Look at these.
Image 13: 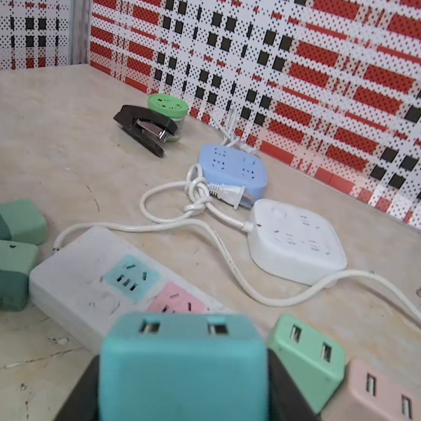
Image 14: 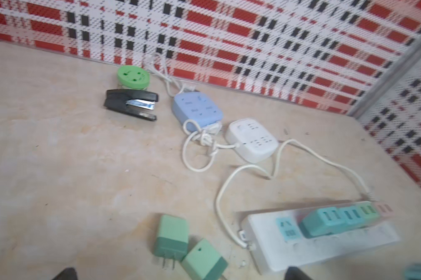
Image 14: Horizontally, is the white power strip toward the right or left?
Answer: right
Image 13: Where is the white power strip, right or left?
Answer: left
